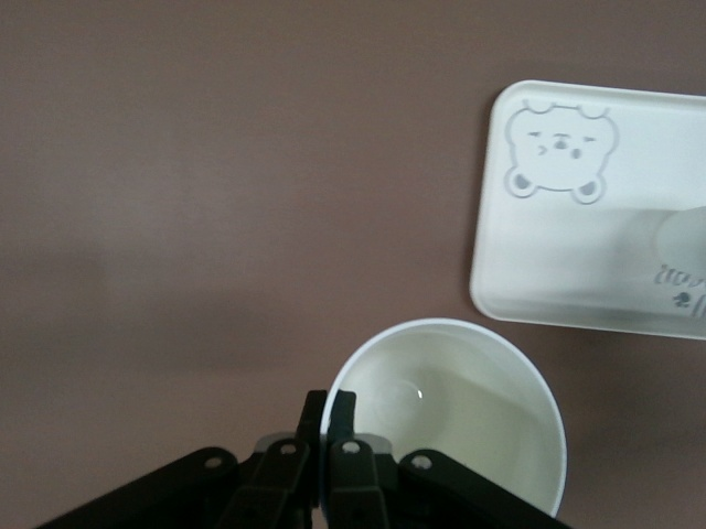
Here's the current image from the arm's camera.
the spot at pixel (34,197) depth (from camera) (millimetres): 414
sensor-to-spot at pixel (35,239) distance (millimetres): 419
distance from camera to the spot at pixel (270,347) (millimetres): 426
